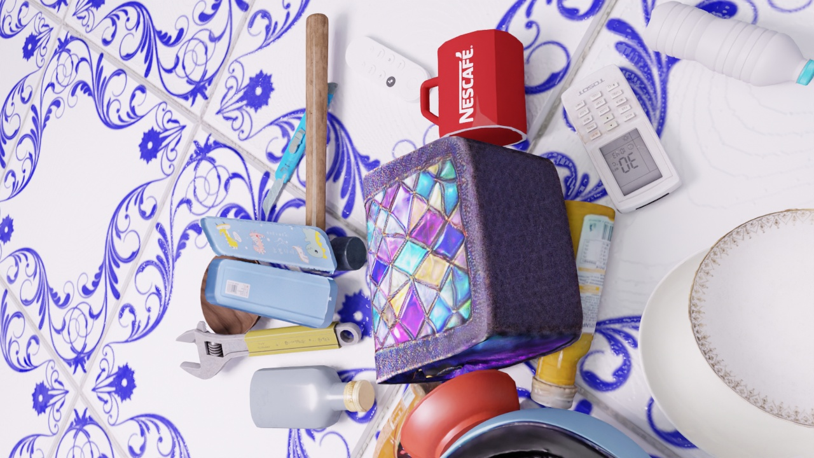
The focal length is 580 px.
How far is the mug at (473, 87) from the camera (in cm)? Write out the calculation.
Edges: (489, 29), (490, 143)
True size ≈ 11.9 cm
Apparent size = √((490 − 489)² + (143 − 29)²) = 114 px
Depth = focal length × true size / apparent size = 580 × 11.9 / 114 = 60.5 cm
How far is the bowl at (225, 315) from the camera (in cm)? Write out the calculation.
Edges: (228, 256), (228, 334)
True size ≈ 10.5 cm
Apparent size = 334 − 256 = 78 px
Depth = focal length × true size / apparent size = 580 × 10.5 / 78 = 78.1 cm
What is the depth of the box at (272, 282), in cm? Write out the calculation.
Edges: (206, 287), (336, 286)
True size ≈ 15.9 cm
Apparent size = √((336 − 206)² + (287 − 286)²) = 130 px
Depth = focal length × true size / apparent size = 580 × 15.9 / 130 = 70.9 cm
